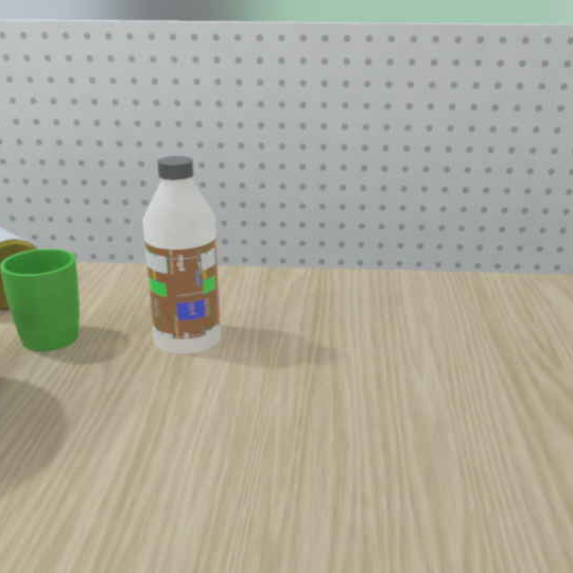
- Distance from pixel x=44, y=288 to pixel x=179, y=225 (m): 0.13 meters
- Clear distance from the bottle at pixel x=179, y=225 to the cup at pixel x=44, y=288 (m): 0.06 meters
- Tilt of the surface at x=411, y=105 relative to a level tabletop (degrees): 90 deg
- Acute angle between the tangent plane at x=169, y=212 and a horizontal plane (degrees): 61 deg
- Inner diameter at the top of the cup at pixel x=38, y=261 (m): 0.06 meters
